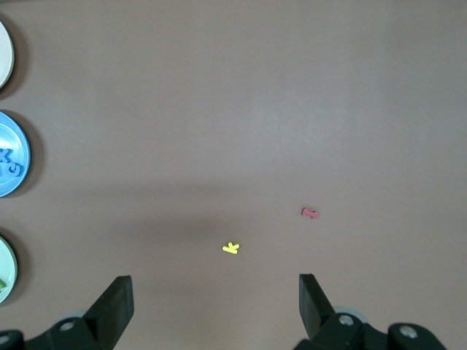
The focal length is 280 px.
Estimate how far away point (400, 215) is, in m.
0.61
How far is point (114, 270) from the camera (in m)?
0.65
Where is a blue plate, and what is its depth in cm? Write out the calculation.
Location: (15, 153)
Opposite edges: (15, 122), (15, 189)
Apparent span = 189 − 122 = 67 px
Physical span ≈ 14.5 cm
Depth = focal length × physical span / apparent span = 280 × 14.5 / 67 = 60.6 cm
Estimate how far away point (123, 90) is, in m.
0.61
